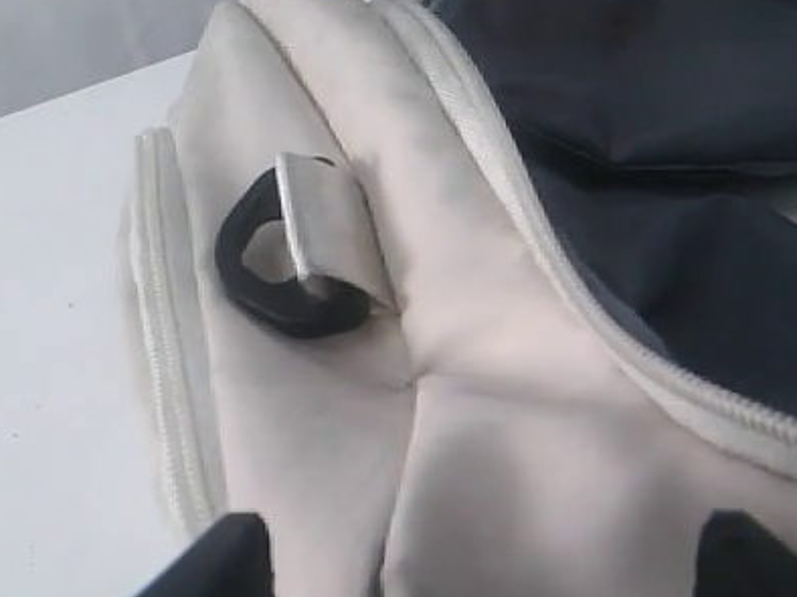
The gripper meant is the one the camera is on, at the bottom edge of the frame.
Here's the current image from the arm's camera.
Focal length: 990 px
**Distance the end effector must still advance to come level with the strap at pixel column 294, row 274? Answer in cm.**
8.5 cm from the fingertips.

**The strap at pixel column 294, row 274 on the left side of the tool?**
yes

